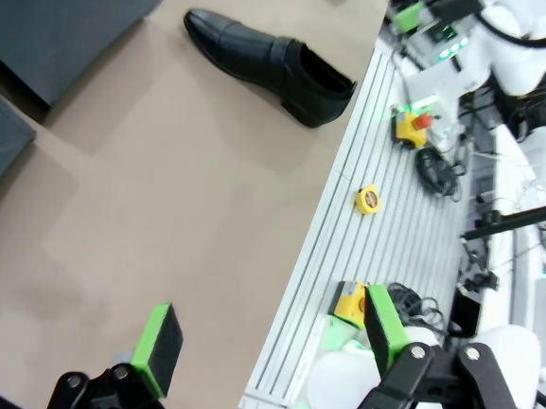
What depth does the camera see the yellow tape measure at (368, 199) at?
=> Its depth is about 73.6cm.
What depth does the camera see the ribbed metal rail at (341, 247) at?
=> Its depth is about 69.7cm.
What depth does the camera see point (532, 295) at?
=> Its depth is about 98.2cm.
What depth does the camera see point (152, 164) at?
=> Its depth is about 39.6cm.
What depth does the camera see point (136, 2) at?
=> Its depth is about 35.5cm.
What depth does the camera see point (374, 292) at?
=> Its depth is about 13.1cm.
